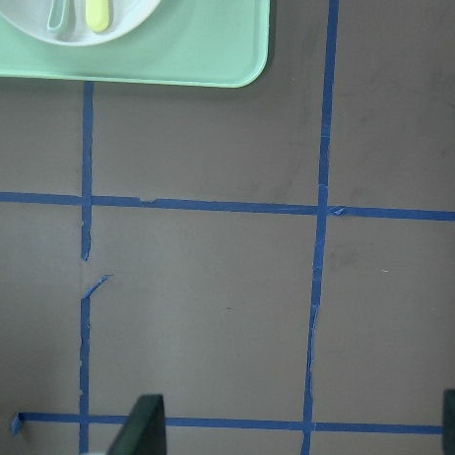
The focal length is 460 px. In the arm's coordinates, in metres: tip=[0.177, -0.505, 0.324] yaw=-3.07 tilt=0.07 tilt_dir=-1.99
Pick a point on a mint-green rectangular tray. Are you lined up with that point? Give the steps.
Mint-green rectangular tray: pixel (209, 43)
Spot straight below the gripper: (271, 280)
Error right in the image ≈ -0.057 m
Error up in the image ≈ 0.240 m
Image right, in the arm's axes = (cos(yaw), sin(yaw)) = (cos(-3.07), sin(-3.07)) = (-0.997, -0.072)
Image up, in the arm's axes = (-sin(yaw), cos(yaw)) = (0.072, -0.997)
Move = error right × image right + error up × image up = -0.057 × (-0.997, -0.072) + 0.240 × (0.072, -0.997) = (0.074, -0.235) m
Target = tip + move = (0.177, -0.505) + (0.074, -0.235) = (0.251, -0.740) m
Length of the move = √(0.074² + (-0.235)²) = 0.246 m
Lined up (within 0.02 m)? 0.246 ≥ 0.02, so no
